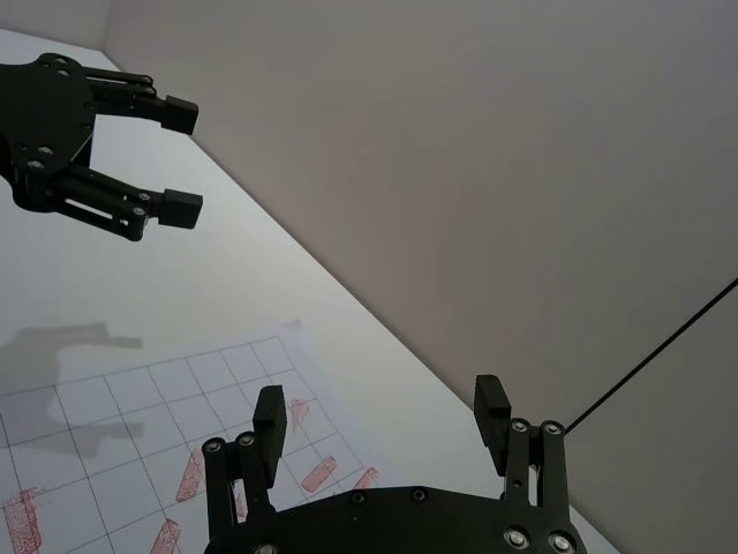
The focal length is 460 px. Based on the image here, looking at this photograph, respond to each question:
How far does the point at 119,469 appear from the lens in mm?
294

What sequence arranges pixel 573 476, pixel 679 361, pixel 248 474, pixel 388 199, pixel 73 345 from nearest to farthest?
1. pixel 248 474
2. pixel 73 345
3. pixel 679 361
4. pixel 573 476
5. pixel 388 199

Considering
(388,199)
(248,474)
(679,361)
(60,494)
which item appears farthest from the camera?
(388,199)

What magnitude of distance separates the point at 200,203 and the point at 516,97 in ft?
1.10

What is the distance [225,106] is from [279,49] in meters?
0.13

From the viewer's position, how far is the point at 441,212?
502 mm

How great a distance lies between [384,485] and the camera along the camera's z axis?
37.6 centimetres

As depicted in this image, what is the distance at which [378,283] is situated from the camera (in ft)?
1.85

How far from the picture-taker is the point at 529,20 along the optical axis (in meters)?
0.42

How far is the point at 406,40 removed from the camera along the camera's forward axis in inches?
19.38

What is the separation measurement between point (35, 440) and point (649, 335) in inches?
18.73

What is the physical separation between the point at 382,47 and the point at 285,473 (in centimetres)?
44.6

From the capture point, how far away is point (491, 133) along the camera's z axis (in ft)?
1.50

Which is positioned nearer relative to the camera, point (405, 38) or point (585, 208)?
point (585, 208)

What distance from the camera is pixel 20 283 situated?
36.1cm

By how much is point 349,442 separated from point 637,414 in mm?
265

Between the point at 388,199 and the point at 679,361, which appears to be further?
the point at 388,199

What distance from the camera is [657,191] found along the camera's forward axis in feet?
1.24

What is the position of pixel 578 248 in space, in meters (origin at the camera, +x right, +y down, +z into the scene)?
(0.198, -0.027, 0.423)

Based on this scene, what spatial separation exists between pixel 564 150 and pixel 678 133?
0.09 m

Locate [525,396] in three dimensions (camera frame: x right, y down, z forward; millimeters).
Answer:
(166, 125, 476)

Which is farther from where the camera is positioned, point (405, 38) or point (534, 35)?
point (405, 38)

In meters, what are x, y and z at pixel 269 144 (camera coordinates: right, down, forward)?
(-0.135, -0.183, 0.627)
